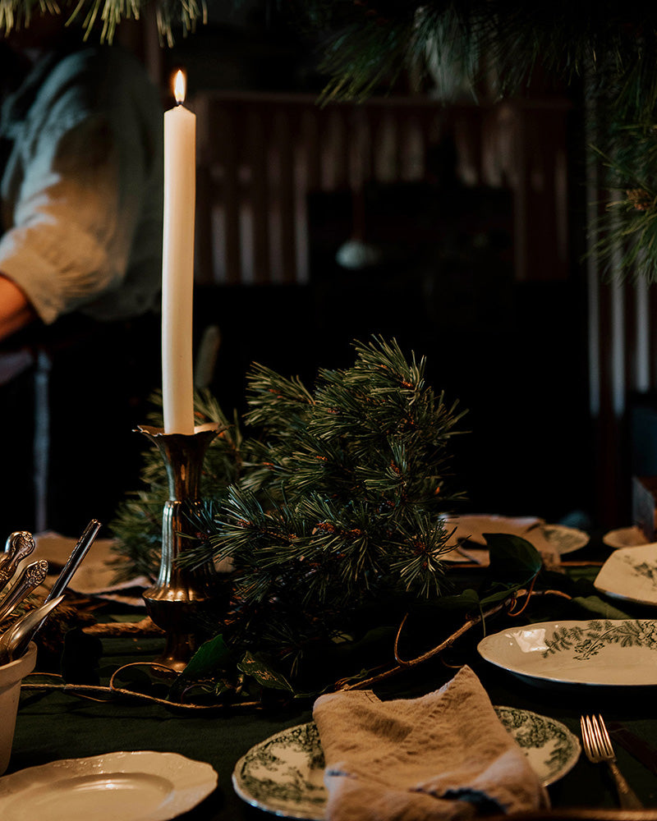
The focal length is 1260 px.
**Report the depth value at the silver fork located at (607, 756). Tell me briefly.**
The silver fork located at (607, 756) sits 841 mm from the camera.

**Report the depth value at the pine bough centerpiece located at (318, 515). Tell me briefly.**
The pine bough centerpiece located at (318, 515) sits 1010 mm from the camera.

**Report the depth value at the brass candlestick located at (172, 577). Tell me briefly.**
The brass candlestick located at (172, 577) sits 982 mm from the camera.

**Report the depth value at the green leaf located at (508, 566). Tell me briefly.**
The green leaf located at (508, 566) sits 1070 mm from the camera.

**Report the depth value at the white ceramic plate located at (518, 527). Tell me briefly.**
The white ceramic plate located at (518, 527) sits 1372 mm from the camera.

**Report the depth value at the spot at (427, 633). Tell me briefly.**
The spot at (427, 633) sits 1012 mm from the camera.

